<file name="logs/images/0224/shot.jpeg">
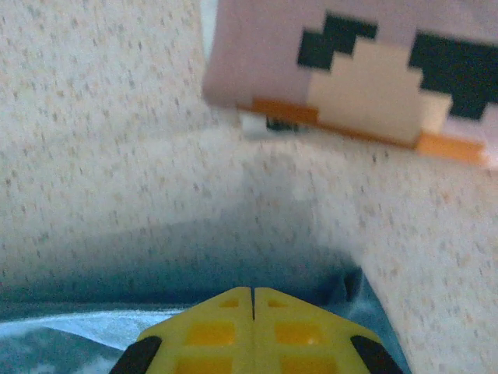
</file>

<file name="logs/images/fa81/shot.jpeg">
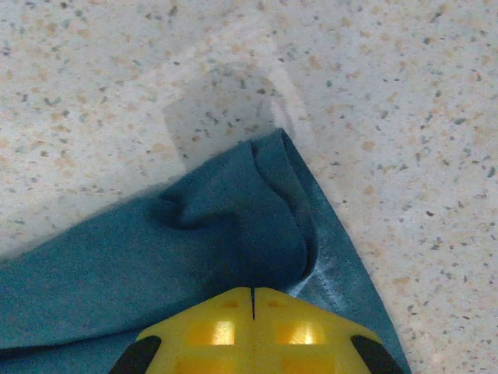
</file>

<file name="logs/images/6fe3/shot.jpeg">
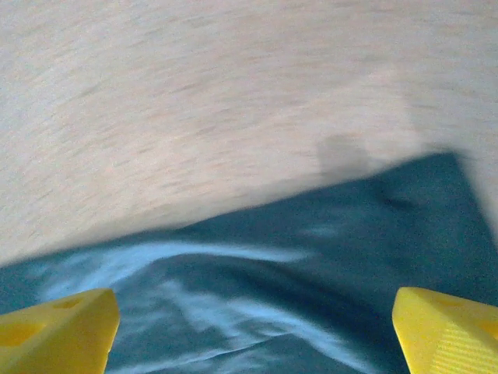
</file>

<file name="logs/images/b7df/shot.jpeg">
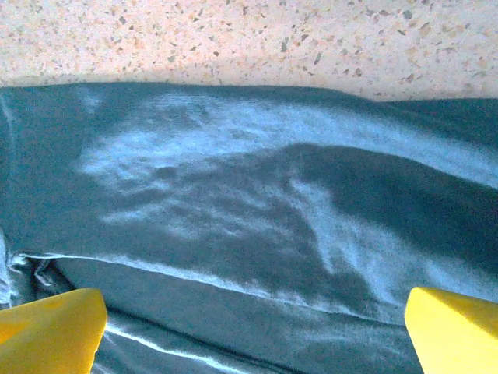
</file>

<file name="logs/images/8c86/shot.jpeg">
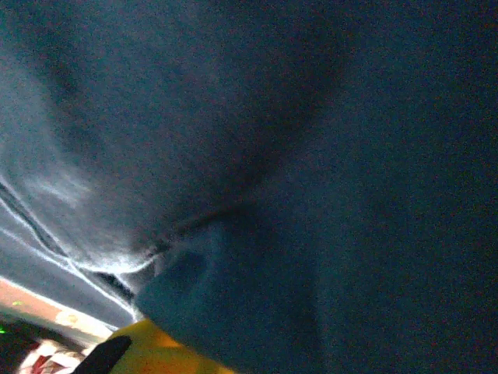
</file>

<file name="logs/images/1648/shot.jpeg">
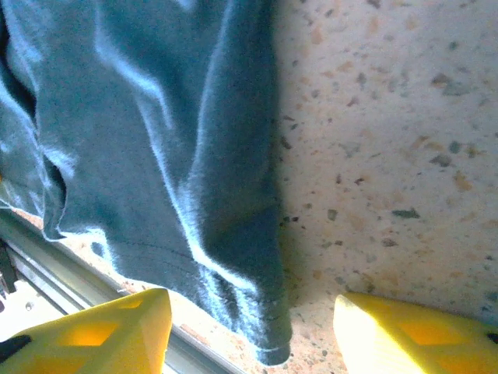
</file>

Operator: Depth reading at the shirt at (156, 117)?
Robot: about 9.4 centimeters
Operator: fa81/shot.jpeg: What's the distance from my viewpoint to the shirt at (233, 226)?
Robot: about 11.4 centimeters
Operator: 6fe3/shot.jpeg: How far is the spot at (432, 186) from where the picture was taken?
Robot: about 17.1 centimeters
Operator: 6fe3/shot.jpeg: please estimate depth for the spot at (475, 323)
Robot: about 6.9 centimeters
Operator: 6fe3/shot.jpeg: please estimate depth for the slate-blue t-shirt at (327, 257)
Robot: about 19.0 centimeters
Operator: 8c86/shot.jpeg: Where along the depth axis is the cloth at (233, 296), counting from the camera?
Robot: about 8.0 centimeters
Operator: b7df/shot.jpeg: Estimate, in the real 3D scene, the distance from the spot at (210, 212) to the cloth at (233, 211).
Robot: about 1.5 centimeters
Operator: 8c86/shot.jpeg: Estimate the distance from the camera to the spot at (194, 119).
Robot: about 7.8 centimeters
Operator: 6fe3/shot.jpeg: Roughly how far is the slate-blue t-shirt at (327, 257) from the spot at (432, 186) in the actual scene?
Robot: about 7.3 centimeters
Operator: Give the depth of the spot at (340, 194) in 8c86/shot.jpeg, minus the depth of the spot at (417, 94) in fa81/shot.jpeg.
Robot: -3.9 centimeters
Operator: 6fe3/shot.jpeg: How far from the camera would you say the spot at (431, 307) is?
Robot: about 7.5 centimeters
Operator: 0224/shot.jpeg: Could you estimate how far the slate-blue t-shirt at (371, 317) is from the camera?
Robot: about 16.7 centimeters
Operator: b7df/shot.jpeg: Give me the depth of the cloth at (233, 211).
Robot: about 15.9 centimeters
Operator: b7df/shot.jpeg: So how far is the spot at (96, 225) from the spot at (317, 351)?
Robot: about 16.4 centimeters
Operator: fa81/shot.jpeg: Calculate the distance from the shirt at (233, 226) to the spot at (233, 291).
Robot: about 3.2 centimeters
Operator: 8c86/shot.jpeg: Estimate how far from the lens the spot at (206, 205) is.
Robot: about 8.9 centimeters
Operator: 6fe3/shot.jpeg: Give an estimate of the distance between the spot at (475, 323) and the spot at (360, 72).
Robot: about 14.7 centimeters
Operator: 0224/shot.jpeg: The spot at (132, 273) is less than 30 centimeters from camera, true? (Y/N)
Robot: Y
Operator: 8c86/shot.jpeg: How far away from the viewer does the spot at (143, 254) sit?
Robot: about 11.4 centimeters
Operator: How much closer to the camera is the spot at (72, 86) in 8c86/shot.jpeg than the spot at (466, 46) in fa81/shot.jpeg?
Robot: 2.3 centimeters
